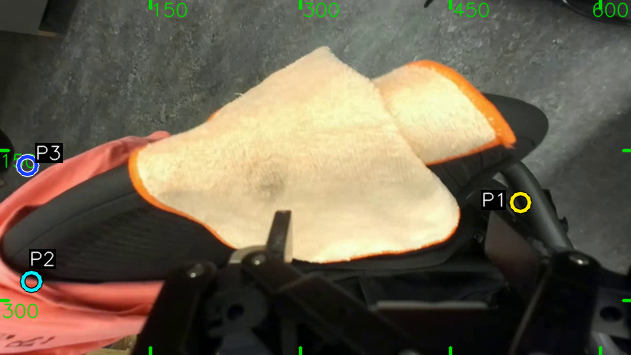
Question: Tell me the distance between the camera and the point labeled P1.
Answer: about 0.389 metres

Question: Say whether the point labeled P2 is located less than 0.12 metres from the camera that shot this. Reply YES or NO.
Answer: NO

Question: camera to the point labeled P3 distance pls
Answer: about 1.657 metres

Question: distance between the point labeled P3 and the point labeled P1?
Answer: about 1.996 metres

